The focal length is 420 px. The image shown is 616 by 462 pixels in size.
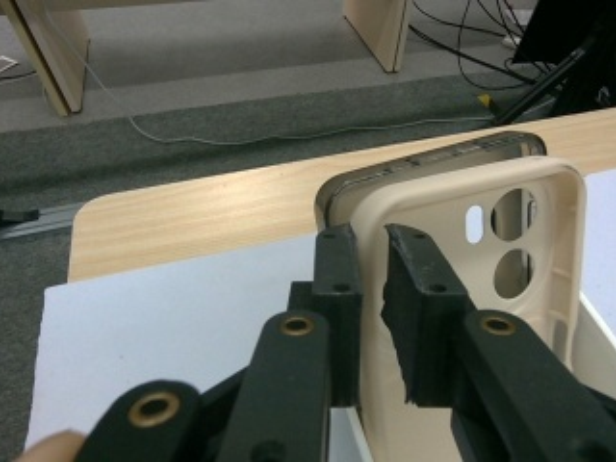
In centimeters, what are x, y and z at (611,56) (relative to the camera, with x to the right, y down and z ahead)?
(91.8, -52.8, 119.4)

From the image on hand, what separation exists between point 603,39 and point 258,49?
4.298 ft

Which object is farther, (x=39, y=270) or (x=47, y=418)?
(x=39, y=270)

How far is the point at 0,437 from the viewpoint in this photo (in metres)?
0.889

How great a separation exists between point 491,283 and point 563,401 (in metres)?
0.083

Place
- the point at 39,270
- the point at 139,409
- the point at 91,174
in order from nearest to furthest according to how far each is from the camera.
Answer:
the point at 139,409 → the point at 39,270 → the point at 91,174

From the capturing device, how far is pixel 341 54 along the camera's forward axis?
1.817m

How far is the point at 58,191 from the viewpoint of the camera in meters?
1.315

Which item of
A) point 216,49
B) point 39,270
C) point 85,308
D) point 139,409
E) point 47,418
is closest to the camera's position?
point 139,409

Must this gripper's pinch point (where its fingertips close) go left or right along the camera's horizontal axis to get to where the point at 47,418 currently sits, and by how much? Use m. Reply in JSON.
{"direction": "left", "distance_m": 0.148}

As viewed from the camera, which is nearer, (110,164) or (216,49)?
(110,164)

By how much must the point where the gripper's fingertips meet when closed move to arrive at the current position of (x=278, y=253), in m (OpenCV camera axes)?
(-0.037, 0.008, 0.176)

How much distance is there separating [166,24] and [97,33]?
1.017ft

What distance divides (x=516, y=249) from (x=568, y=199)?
0.069 feet

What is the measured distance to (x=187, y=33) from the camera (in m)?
1.969

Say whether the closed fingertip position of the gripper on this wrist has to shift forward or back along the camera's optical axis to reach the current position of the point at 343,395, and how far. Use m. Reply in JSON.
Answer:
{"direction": "back", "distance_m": 0.032}

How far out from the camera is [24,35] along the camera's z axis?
4.410 feet

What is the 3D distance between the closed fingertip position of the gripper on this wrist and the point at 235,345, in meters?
0.154

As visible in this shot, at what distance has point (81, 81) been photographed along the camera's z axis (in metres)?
1.696

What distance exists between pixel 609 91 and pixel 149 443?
162.1 cm

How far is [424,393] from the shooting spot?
79 mm

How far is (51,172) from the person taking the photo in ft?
4.488

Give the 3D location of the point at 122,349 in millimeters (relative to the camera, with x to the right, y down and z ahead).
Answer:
(-104, 67, 241)

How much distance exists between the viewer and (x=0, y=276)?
111.9 cm

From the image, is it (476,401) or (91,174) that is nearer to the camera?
(476,401)

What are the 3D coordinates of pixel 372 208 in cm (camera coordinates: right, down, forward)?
(1.7, -0.6, 10.8)

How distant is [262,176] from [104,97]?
153.5 cm
